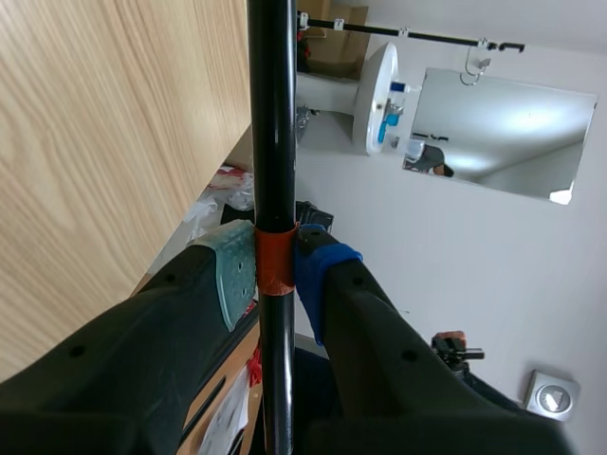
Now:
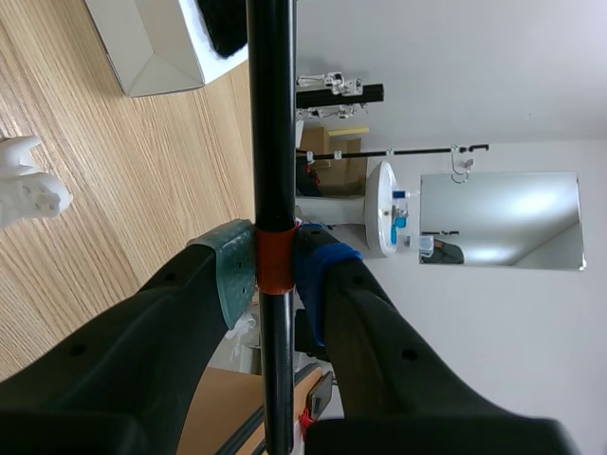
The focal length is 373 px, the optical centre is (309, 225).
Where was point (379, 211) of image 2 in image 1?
[373, 104]
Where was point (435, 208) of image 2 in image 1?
[434, 109]
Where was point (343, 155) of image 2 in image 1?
[345, 26]
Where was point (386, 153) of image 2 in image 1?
[398, 32]
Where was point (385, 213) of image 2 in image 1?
[378, 107]
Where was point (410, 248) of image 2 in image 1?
[396, 151]
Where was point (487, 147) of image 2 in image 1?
[521, 48]
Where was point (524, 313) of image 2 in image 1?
[495, 236]
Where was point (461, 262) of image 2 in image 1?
[448, 173]
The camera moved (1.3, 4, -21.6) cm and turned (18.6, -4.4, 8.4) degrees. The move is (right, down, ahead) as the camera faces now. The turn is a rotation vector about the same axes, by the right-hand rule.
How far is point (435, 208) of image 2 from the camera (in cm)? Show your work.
In image 1: (434, 109)
Lens distortion: small
With the camera's turn undone = (434, 109) rotated by (-18.6, 4.4, -8.4) degrees = (450, 213)
Parallax in x = 450 - 435 = 15 px
Pixels from centre = 450 - 309 = 141 px
Depth = (focal length * move right - pixels from centre * move ahead) / parallax = (373 * 1.3 - 141 * (-21.6)) / 15 = (484.9 - (-3045.6)) / 15 = 3530.5 / 15 = 235.4 cm
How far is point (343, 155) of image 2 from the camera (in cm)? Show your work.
In image 1: (345, 26)
Lens distortion: small
With the camera's turn undone = (345, 26) rotated by (-18.6, 4.4, -8.4) degrees = (351, 157)
Parallax in x = 351 - 343 = 8 px, too small to triangulate
Depth ≈ 178.9 cm
